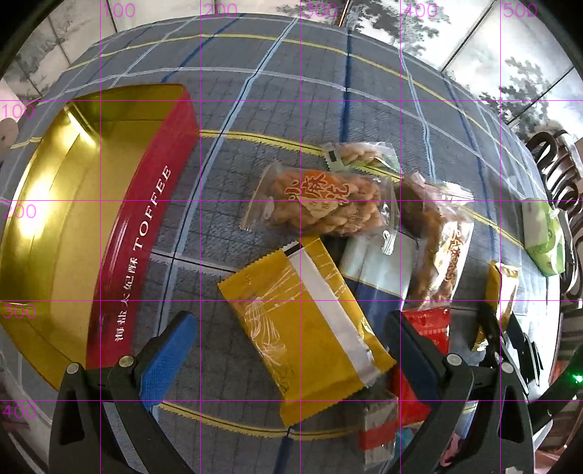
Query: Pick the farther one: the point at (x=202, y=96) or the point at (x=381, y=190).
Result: the point at (x=202, y=96)
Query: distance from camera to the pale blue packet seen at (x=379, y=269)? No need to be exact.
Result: approx. 14 centimetres
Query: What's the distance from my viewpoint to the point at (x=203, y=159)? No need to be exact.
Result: approx. 16 centimetres
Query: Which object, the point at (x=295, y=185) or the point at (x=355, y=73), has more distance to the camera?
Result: the point at (x=355, y=73)
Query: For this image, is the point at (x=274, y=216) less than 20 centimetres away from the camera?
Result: yes
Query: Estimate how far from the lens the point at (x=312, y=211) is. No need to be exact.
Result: approx. 13 centimetres
